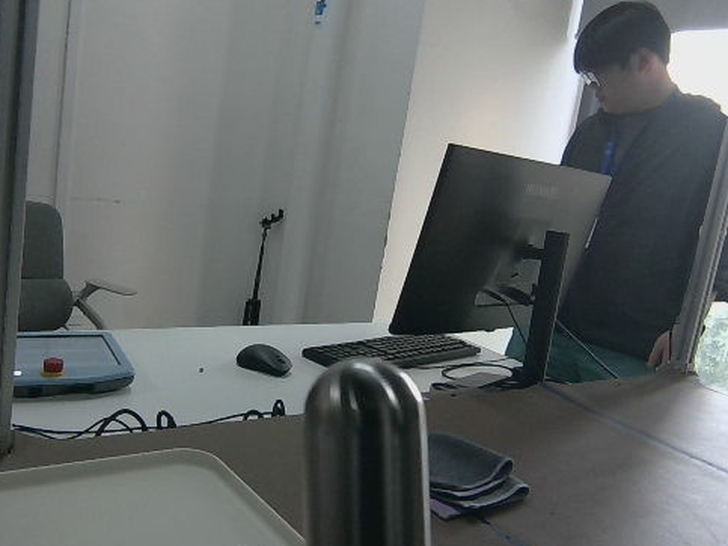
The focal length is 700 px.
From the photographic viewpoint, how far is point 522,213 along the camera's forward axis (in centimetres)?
126.3

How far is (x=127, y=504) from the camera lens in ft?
1.87

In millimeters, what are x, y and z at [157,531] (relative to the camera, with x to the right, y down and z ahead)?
(-162, 204, 540)

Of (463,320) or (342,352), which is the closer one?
(463,320)

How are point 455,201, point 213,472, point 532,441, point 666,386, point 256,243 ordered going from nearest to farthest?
point 213,472, point 532,441, point 455,201, point 666,386, point 256,243

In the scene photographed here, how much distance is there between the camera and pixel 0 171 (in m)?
0.56

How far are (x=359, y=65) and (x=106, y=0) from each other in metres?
0.95

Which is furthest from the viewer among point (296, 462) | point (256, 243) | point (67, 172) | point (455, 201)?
point (256, 243)

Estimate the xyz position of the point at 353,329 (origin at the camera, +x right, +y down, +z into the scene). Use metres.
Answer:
(-0.026, 0.139, 1.721)

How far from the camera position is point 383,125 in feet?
8.54

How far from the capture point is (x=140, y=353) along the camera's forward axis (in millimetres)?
1281

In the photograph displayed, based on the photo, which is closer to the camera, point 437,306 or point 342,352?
point 437,306

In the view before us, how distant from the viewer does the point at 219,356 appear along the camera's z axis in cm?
133.9

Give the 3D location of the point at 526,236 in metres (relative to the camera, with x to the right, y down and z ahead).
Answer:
(0.295, -0.067, 1.297)

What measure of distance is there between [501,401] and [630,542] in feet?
1.19

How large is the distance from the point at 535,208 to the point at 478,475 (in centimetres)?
68.7

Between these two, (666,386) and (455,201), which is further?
(666,386)

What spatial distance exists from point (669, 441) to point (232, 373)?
70.9 centimetres

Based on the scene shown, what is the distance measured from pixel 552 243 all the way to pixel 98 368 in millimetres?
788

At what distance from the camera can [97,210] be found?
2.59 m

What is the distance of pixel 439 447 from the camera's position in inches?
30.28

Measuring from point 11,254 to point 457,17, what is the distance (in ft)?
7.49

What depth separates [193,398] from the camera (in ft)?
3.61
